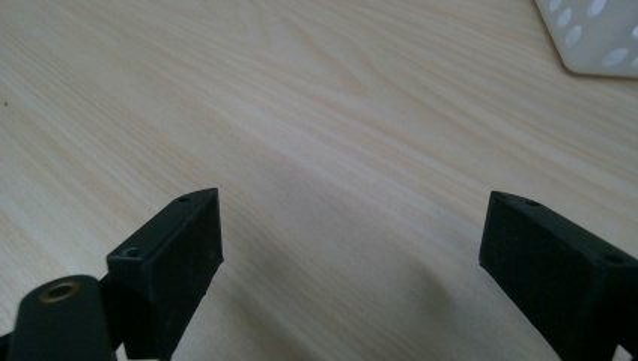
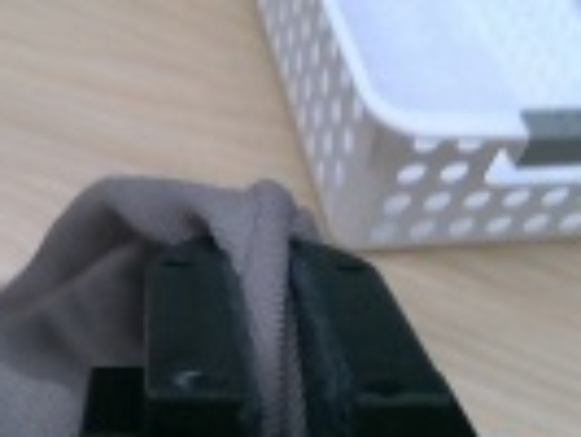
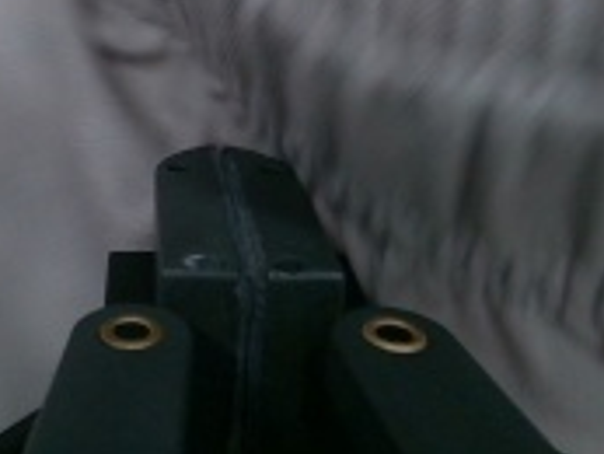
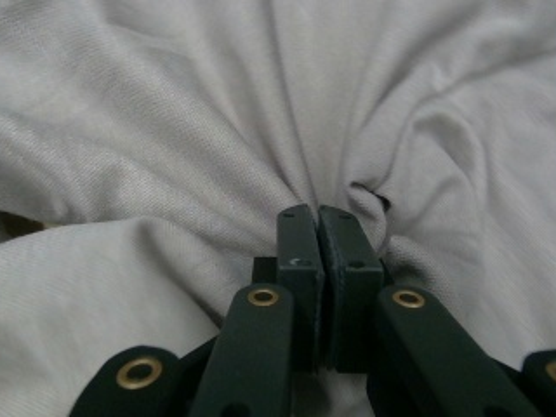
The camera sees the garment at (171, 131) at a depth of 12 centimetres.
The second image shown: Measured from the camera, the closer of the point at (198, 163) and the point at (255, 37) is the point at (198, 163).
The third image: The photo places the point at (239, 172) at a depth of 10 centimetres.
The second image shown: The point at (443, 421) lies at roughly 8 centimetres from the camera.
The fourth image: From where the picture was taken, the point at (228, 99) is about 13 centimetres away.
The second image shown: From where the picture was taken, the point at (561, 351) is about 33 centimetres away.
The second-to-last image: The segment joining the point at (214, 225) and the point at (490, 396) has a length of 3 centimetres.
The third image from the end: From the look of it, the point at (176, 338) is 9 centimetres from the camera.
